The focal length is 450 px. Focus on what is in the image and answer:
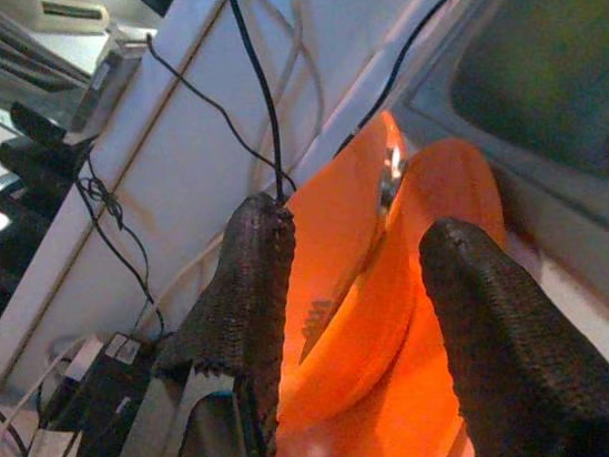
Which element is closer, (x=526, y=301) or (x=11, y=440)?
(x=526, y=301)

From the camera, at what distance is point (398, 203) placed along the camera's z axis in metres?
0.175

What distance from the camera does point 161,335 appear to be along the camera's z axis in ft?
1.939

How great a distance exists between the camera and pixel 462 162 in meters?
0.213

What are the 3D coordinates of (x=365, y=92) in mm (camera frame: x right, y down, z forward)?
(64, -144, 471)

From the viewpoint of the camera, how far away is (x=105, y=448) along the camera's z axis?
20.17 inches

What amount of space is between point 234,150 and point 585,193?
0.382 metres

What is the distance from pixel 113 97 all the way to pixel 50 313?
1.023 feet

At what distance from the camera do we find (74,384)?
21.45 inches

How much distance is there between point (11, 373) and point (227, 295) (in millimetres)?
707

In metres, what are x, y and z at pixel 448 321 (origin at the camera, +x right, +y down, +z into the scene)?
(0.028, 0.018, 0.087)

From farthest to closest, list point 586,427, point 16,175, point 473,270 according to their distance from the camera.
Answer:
point 16,175
point 473,270
point 586,427

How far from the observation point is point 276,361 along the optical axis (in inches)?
3.06

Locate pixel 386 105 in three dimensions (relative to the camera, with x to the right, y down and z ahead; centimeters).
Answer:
(8.2, -12.3, 44.7)

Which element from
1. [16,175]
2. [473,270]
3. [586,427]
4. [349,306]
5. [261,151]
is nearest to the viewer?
[586,427]

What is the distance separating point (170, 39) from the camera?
0.440 meters

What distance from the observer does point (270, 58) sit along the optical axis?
44.9 centimetres

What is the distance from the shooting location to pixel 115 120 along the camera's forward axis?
1.550ft

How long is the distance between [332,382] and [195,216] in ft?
1.238

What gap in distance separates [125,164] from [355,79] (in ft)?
0.878

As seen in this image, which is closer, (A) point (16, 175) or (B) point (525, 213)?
(B) point (525, 213)

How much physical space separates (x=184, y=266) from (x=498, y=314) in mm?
521

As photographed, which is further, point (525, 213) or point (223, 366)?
point (525, 213)
